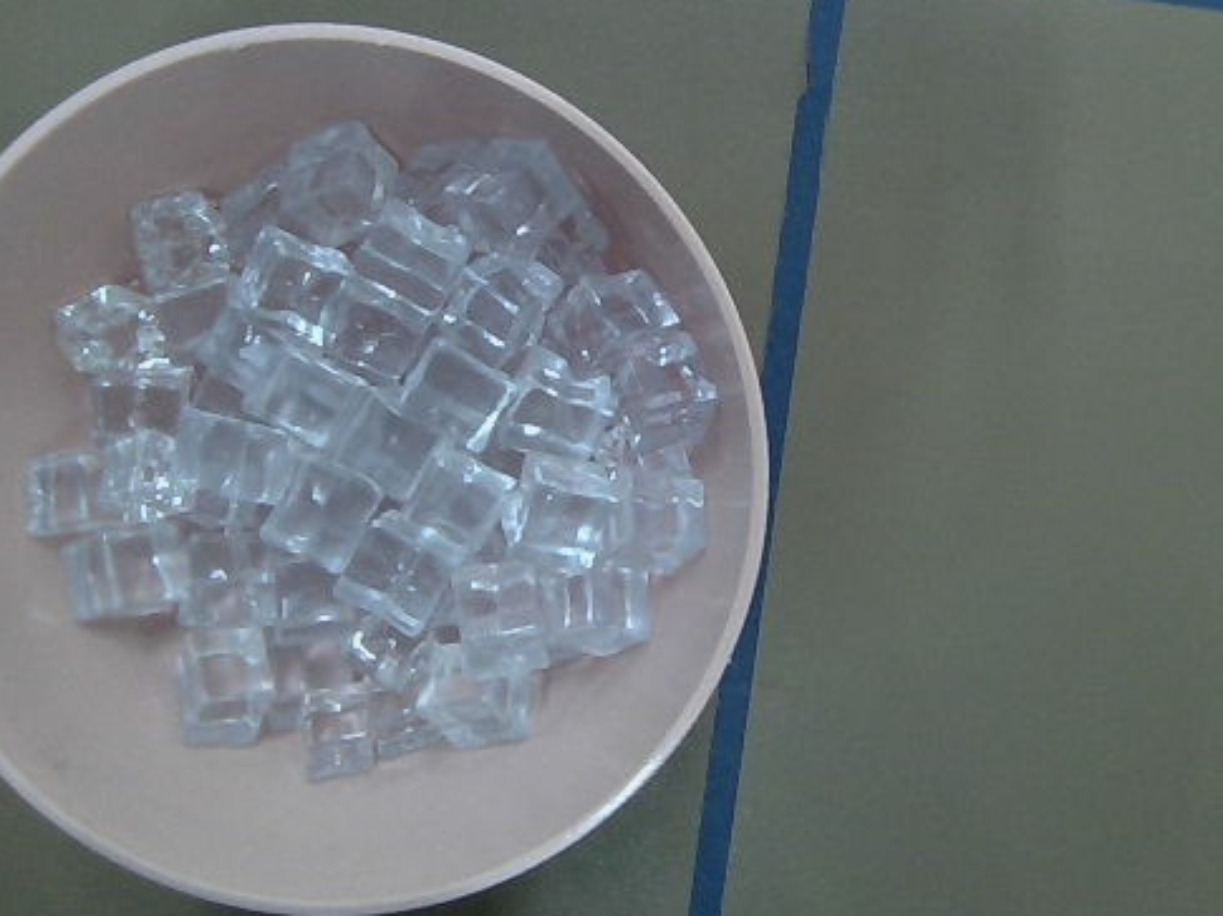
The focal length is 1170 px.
Query: Would the ice seen at (x=223, y=669) go between two walls 4 centimetres apart? Reply YES or NO.
Result: YES
Query: How long would a straight line from the bowl seen at (x=66, y=702) to the ice seen at (x=223, y=669) be (cm)?
Result: 3.8 centimetres
